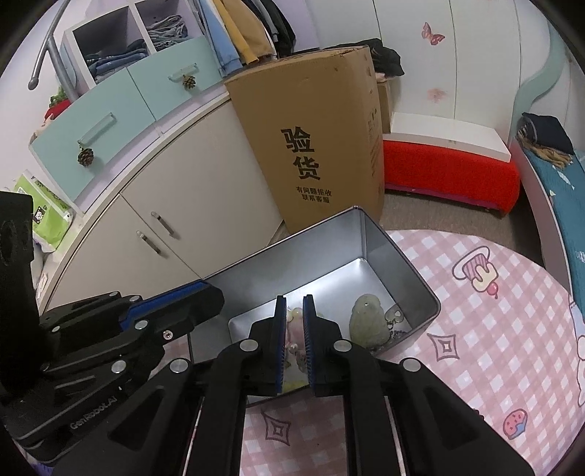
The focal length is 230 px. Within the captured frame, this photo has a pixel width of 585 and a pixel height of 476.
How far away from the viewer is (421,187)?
1.006 m

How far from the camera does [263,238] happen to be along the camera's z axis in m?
1.074

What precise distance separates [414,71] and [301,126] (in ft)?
2.717

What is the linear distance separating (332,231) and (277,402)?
122mm

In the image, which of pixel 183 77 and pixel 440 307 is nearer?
pixel 440 307

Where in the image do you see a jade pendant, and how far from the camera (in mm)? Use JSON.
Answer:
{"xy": [367, 318], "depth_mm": 161}

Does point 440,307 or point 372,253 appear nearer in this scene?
point 440,307

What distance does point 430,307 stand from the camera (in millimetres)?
105

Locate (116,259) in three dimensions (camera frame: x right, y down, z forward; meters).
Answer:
(-0.481, 0.037, 0.475)

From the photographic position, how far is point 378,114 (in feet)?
2.382

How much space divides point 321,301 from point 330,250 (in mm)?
47

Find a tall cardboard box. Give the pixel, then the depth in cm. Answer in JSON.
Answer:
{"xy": [311, 146], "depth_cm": 71.2}

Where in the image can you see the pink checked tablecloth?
(493, 329)

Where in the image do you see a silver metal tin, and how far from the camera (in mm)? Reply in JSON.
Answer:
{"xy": [396, 256], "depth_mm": 131}

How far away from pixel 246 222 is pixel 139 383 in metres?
0.907

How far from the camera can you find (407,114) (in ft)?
3.300

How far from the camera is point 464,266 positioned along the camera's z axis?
0.543 feet

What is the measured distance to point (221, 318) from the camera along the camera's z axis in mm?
188

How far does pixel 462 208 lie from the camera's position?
989 mm

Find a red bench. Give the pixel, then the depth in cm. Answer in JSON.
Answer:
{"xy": [449, 175], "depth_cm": 86.5}

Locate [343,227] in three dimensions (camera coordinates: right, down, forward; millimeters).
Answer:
(37, -13, 166)

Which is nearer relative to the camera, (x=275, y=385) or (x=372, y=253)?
(x=275, y=385)
